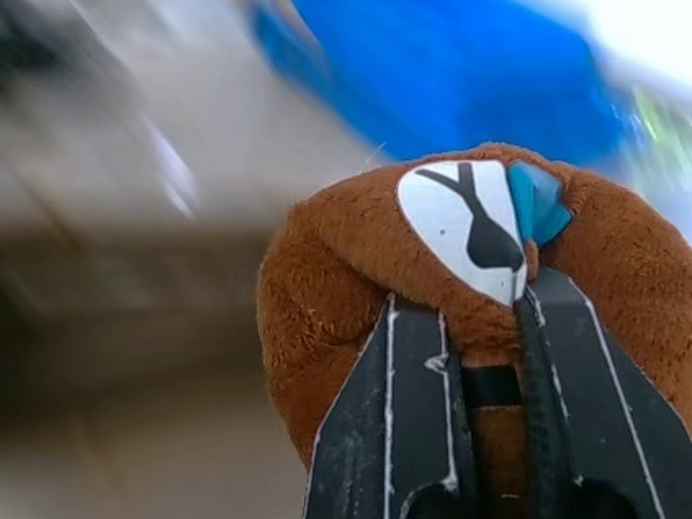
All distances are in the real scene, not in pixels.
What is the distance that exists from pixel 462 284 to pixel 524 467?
0.075 ft

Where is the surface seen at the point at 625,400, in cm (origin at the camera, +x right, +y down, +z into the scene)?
(2.9, 1.4, 6.4)

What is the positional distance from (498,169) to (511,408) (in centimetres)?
4.3

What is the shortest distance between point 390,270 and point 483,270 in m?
0.01

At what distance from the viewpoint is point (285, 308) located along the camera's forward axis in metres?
0.10

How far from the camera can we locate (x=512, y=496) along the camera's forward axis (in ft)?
0.23

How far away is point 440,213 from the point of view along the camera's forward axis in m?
0.09

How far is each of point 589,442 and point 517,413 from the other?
11mm

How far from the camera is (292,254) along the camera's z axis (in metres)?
0.10

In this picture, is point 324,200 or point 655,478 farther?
point 324,200

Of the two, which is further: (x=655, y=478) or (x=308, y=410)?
(x=308, y=410)

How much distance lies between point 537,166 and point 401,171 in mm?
26

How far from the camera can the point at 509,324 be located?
0.08m

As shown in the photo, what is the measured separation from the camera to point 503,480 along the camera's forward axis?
70mm

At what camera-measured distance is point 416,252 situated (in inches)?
3.41

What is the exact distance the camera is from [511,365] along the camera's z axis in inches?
2.94

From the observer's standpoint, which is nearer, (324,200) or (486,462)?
(486,462)

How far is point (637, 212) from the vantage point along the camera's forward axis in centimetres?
10.6

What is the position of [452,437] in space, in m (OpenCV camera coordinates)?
(0.010, 0.017, 0.063)

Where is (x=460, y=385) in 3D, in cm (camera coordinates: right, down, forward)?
(1.2, 1.3, 6.8)

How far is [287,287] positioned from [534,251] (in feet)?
0.12
